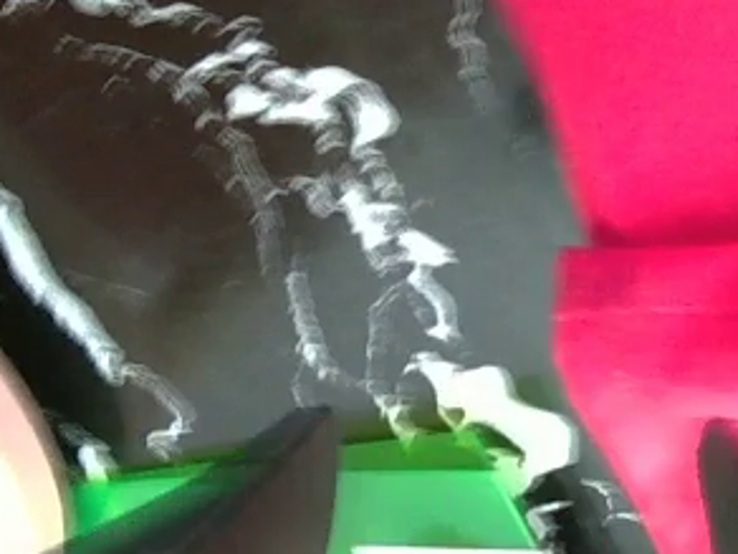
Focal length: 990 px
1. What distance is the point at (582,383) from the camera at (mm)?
171 mm
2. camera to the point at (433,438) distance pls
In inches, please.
8.6 in
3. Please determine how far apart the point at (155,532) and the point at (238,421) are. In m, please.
0.149 m
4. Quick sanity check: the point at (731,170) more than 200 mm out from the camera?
no
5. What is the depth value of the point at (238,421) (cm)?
24.5 cm
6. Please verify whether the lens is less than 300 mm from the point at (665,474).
yes
